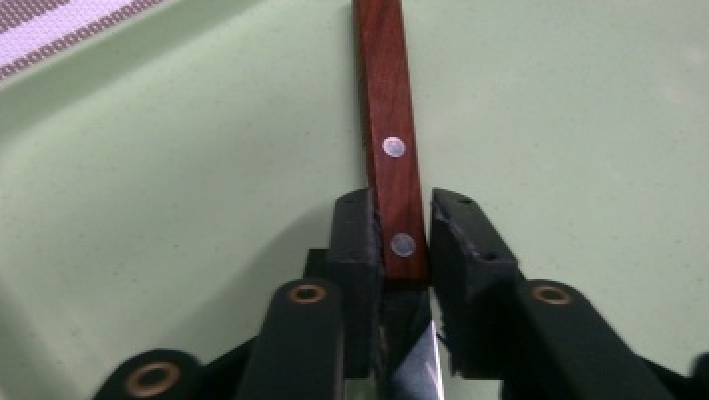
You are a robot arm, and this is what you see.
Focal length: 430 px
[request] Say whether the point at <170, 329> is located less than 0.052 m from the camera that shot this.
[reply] No
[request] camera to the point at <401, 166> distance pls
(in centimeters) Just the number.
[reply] 10.0
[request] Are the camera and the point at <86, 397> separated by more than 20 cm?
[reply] No
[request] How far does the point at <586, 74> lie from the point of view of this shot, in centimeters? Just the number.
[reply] 15.3
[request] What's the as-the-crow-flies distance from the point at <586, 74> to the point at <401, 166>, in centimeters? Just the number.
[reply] 9.8
